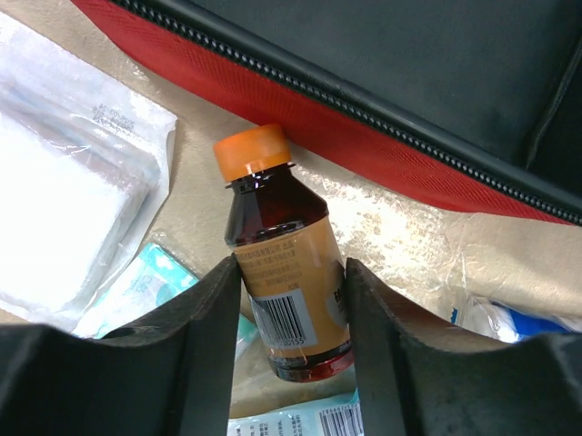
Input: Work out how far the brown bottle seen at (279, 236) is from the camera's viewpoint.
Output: 12.6 cm.
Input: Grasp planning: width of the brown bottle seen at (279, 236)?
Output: 3.7 cm.
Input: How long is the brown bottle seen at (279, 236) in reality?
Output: 9.7 cm.
